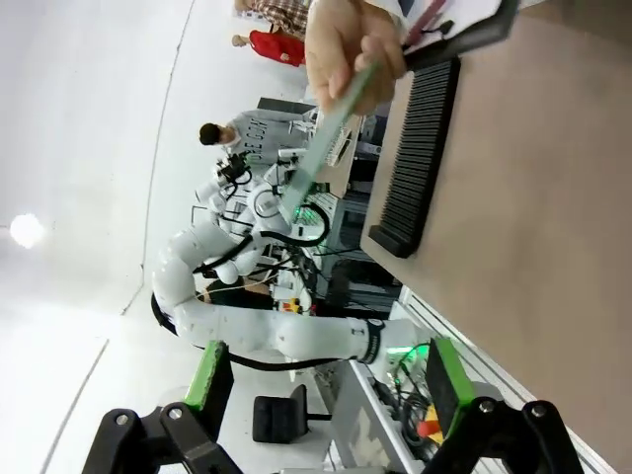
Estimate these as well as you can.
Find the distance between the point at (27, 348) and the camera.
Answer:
about 114.4in
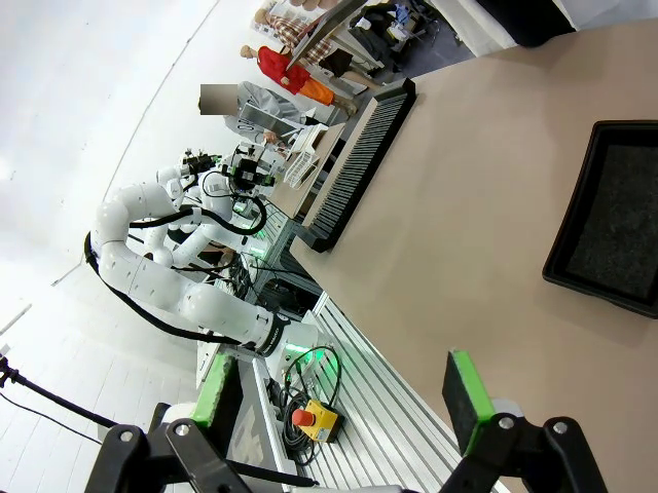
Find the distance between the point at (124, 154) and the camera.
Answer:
about 185.7in
